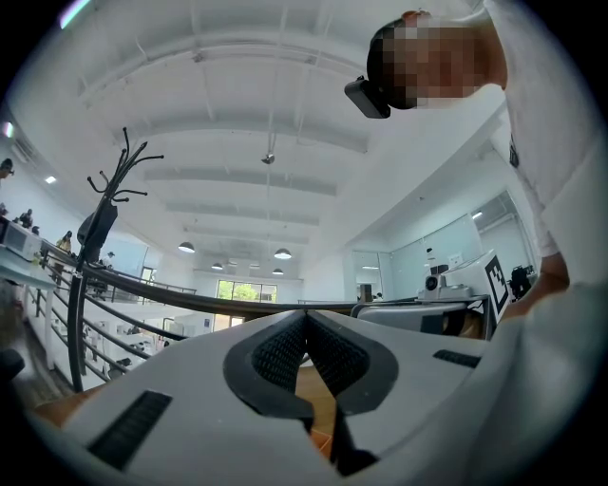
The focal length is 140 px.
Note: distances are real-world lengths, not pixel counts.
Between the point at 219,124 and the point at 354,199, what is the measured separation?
11.560 feet

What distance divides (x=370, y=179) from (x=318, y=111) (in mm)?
1780

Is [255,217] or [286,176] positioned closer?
[286,176]

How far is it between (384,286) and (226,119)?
21.103 feet

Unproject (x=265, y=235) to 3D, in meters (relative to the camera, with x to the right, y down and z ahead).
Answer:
(-1.835, -0.333, 6.500)

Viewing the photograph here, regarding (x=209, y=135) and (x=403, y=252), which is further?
(x=403, y=252)

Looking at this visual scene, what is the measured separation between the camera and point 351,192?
3729 millimetres

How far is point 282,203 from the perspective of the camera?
495.2cm

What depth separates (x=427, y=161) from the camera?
4.977ft

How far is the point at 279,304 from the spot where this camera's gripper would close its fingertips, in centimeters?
62.8

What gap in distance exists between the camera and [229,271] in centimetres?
710.7

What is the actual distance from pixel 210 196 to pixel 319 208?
3965 mm

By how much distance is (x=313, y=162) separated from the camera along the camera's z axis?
3.366 meters

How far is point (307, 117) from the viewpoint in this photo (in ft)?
7.452

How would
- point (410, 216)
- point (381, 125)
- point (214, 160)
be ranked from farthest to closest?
point (410, 216), point (214, 160), point (381, 125)

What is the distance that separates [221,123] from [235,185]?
203.9cm

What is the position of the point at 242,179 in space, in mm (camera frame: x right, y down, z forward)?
(-1819, -1849, 3795)

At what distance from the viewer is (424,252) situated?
143.12 inches

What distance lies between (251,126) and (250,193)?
2.345 metres

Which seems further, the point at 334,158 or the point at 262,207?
the point at 262,207

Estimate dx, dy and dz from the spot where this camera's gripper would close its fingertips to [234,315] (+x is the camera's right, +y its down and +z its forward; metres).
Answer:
(-0.349, 0.297, 0.497)

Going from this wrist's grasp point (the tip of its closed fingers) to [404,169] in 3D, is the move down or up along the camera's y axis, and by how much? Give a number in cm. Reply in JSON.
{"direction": "up", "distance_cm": 128.3}

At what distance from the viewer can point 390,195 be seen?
2275mm

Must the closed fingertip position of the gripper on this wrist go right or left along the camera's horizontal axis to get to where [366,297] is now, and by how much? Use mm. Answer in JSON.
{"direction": "right", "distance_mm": 1249}

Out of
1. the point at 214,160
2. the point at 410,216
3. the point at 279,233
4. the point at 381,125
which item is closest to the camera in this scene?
the point at 381,125

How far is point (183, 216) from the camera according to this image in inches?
192.64

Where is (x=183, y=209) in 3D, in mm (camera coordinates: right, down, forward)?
(-4719, -1318, 4537)
